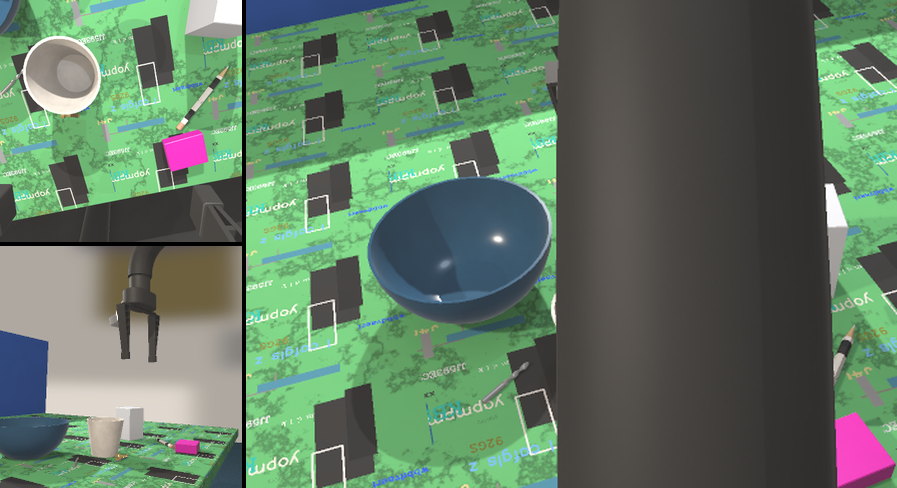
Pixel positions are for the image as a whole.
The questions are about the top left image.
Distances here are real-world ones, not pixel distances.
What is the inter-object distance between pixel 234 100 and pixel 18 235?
2.703ft

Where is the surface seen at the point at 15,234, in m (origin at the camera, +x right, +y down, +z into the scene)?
(-0.387, 0.414, 0.751)

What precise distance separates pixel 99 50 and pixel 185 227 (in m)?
0.579

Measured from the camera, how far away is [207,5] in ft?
0.752

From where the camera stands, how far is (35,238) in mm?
708

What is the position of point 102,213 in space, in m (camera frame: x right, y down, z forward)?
(-0.063, 0.314, 0.694)

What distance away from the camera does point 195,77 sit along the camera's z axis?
0.320 meters

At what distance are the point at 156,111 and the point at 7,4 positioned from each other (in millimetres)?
262

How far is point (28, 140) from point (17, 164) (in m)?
0.052

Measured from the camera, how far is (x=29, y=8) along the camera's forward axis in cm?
28.9

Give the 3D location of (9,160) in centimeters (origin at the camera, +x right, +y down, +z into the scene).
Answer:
(-19.1, 6.8, 35.3)

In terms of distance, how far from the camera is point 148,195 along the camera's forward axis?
797 millimetres

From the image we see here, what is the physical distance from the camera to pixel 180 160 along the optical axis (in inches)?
13.19

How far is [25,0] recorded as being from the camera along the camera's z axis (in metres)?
0.287

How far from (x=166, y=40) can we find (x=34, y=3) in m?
0.195

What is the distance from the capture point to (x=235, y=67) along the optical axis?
0.316 m

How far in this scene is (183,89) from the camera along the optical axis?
32.5 centimetres
